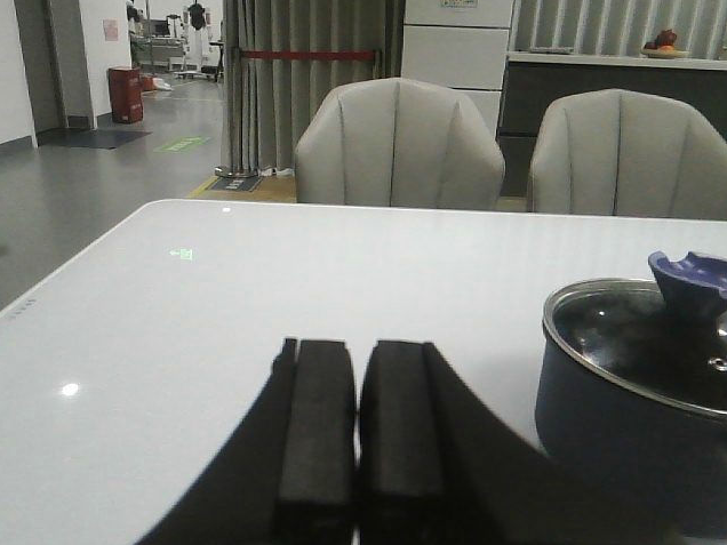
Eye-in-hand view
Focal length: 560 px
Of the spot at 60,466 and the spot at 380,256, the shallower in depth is the spot at 60,466.
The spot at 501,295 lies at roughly 62.4 cm from the camera.
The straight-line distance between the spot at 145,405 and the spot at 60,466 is 7.1 cm.
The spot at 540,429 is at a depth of 39.5 cm.
